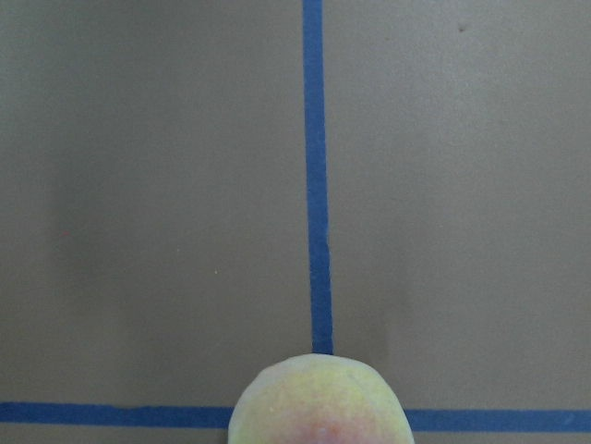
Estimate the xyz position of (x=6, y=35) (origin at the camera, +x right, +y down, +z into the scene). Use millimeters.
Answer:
(-157, -100, 230)

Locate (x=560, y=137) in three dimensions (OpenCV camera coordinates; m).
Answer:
(0.126, -0.039, 0.202)

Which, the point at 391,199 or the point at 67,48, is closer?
the point at 391,199

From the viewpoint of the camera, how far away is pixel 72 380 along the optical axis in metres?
0.209

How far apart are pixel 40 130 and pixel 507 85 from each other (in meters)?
0.238

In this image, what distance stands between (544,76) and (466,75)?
3.7 centimetres

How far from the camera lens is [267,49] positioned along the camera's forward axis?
8.57 inches

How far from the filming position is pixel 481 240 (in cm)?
20.1

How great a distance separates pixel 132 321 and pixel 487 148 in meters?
0.192

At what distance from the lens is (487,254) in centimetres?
20.0

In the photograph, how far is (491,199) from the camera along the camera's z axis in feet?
0.663

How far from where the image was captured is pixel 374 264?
204 mm

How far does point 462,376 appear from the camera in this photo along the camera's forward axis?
196 millimetres

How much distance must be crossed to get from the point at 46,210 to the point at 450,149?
0.673 ft

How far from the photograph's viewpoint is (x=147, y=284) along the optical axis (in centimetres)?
21.1

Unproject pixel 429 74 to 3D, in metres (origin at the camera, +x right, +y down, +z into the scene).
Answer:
(0.066, -0.072, 0.210)

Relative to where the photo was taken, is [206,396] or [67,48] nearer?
[206,396]

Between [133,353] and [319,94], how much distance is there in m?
0.157

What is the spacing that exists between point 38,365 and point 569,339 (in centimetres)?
25.4

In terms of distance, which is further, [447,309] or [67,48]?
[67,48]

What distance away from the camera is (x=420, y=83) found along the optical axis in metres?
0.210
